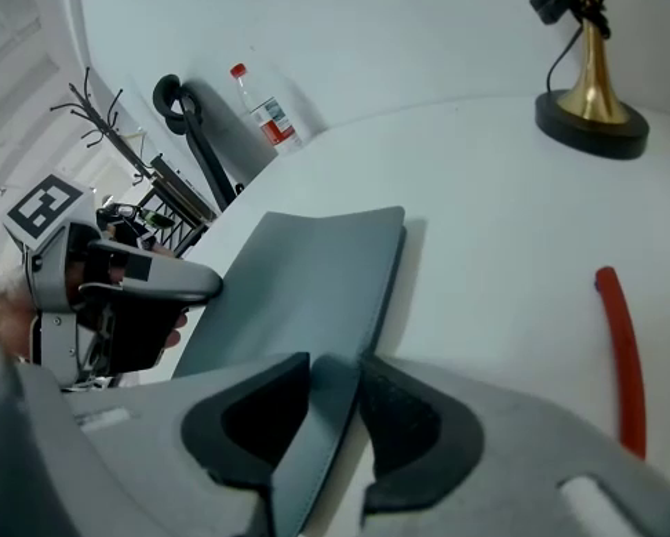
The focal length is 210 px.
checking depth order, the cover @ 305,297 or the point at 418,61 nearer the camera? The cover @ 305,297
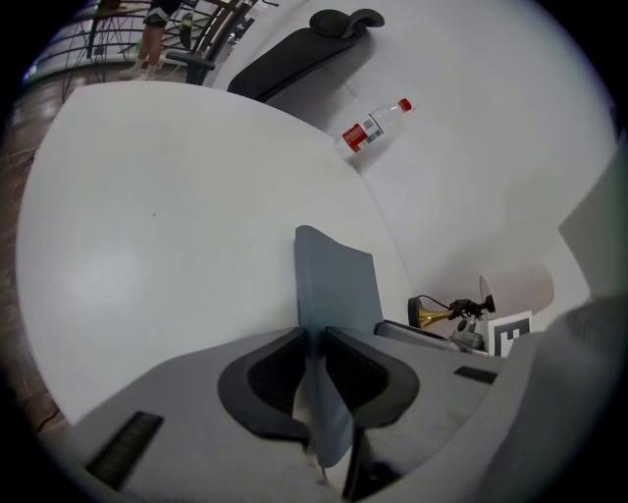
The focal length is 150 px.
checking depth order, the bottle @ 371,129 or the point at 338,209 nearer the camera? The point at 338,209
